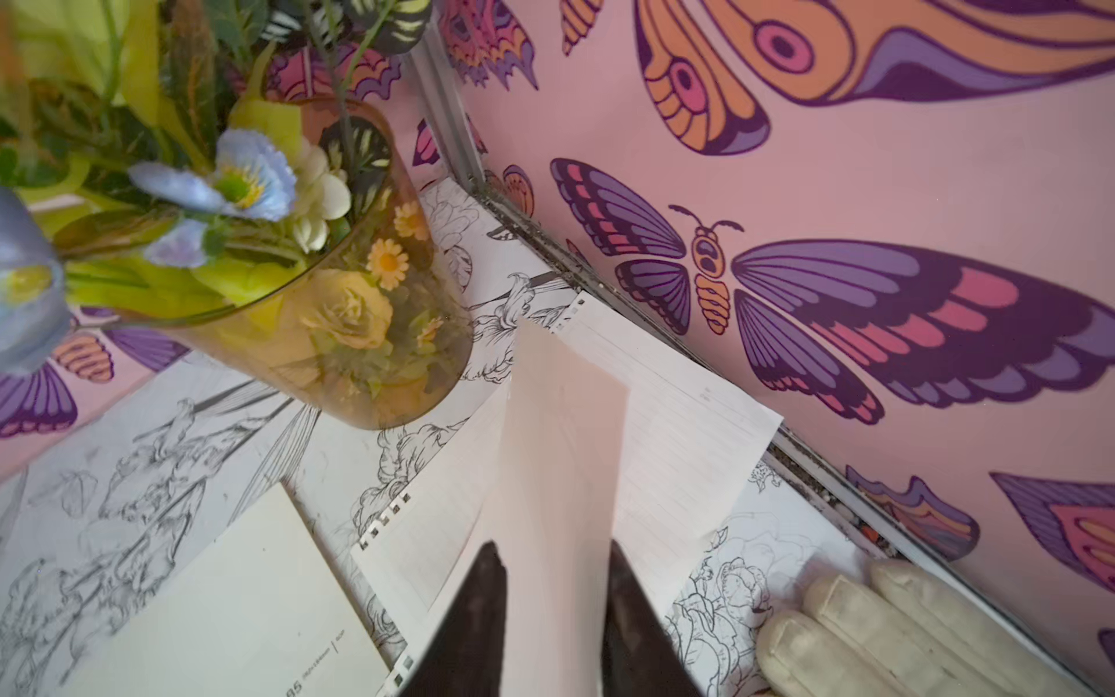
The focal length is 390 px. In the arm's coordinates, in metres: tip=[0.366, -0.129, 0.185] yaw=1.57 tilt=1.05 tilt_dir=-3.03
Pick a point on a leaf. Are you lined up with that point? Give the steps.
Leaf: at (191, 47)
Where the gripper would land if it went straight down: (603, 594)
Error right in the picture ≈ -0.128 m
Error up in the picture ≈ 0.158 m
Picture right, in the arm's axes = (cos(yaw), sin(yaw)) = (cos(1.57), sin(1.57)) = (0.001, 1.000)
Picture up, in the arm's axes = (-sin(yaw), cos(yaw)) = (-1.000, 0.001)
Move = error right × picture right + error up × picture up = -0.128 × (0.001, 1.000) + 0.158 × (-1.000, 0.001) = (-0.158, -0.128) m
Target = tip + move = (0.366, -0.129) + (-0.158, -0.128) = (0.208, -0.257) m
Distance to move = √((-0.158)² + (-0.128)²) = 0.203 m
Lined up (within 0.02 m)? 0.203 ≥ 0.02, so no
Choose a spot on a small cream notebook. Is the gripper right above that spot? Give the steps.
Small cream notebook: at (253, 625)
Where the gripper would land if it went straight down: (603, 594)
Error right in the picture ≈ -0.235 m
Error up in the picture ≈ -0.019 m
Picture right, in the arm's axes = (cos(yaw), sin(yaw)) = (cos(1.57), sin(1.57)) = (0.001, 1.000)
Picture up, in the arm's axes = (-sin(yaw), cos(yaw)) = (-1.000, 0.001)
Move = error right × picture right + error up × picture up = -0.235 × (0.001, 1.000) + (-0.019) × (-1.000, 0.001) = (0.019, -0.235) m
Target = tip + move = (0.366, -0.129) + (0.019, -0.235) = (0.385, -0.364) m
Distance to move = √(0.019² + (-0.235)²) = 0.236 m
Lined up (within 0.02 m)? 0.236 ≥ 0.02, so no
